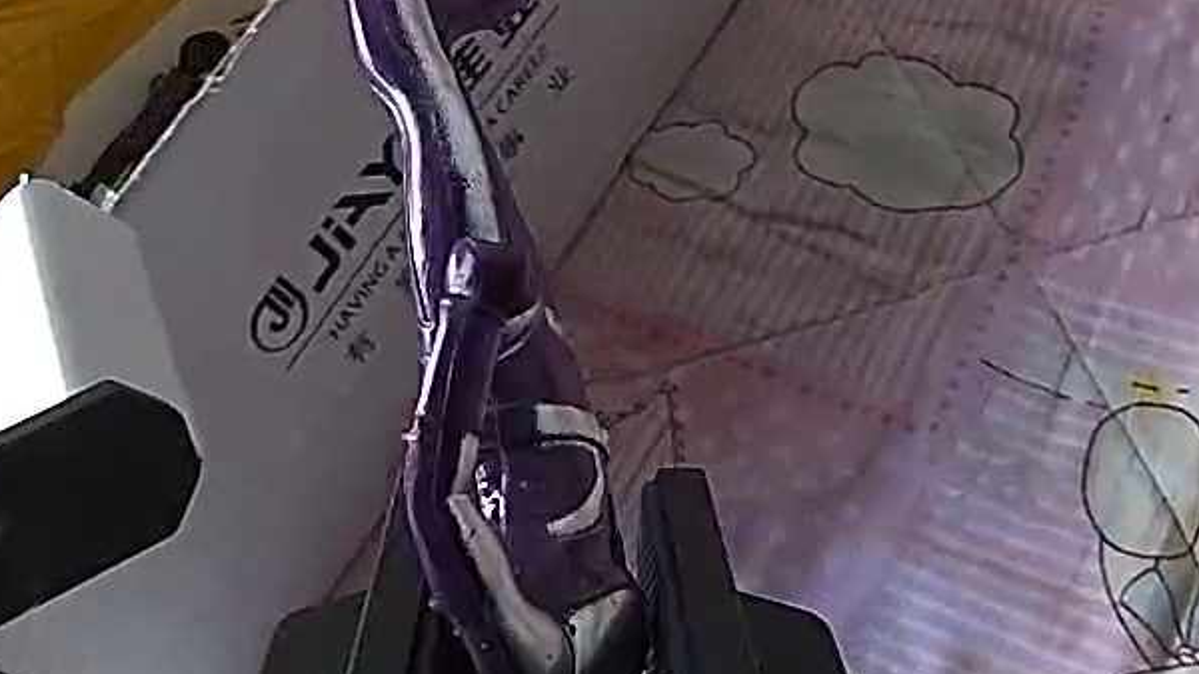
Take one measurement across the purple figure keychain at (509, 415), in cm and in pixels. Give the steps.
Real size ~ 1.6 cm
Edge pixels: (408, 436), (584, 400)
Apparent size = sqrt((584 - 408)**2 + (436 - 400)**2) = 180 px
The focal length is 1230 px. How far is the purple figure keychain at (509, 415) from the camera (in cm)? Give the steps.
Depth = focal length * real size / apparent size = 1230 * 1.6 / 180 = 10.9 cm
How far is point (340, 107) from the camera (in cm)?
25.9
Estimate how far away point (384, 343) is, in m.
0.287
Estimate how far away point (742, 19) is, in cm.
35.6
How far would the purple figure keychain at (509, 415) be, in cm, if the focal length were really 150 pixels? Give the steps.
Depth = focal length * real size / apparent size = 150 * 1.6 / 180 = 1.3 cm
